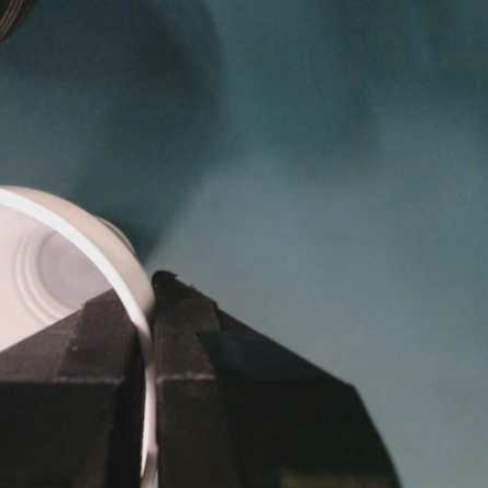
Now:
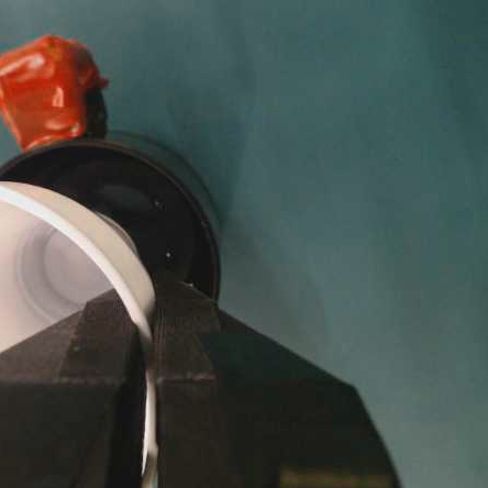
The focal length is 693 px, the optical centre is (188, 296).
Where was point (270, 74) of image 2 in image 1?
out of view
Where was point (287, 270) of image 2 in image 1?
out of view
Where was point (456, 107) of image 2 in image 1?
out of view
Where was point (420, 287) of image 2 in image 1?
out of view
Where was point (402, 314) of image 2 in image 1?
[330, 29]
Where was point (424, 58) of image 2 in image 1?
out of view
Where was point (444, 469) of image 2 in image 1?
[405, 253]
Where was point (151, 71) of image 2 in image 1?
out of view
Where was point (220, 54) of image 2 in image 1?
out of view
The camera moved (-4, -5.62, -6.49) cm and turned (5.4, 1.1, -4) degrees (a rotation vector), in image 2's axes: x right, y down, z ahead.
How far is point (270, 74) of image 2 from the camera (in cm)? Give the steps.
Match in image 1: out of view, so can't triangulate
Depth by eye ≈ 23.0 cm
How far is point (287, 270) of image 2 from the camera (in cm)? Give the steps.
Match in image 1: out of view, so can't triangulate
Depth by eye ≈ 24.6 cm
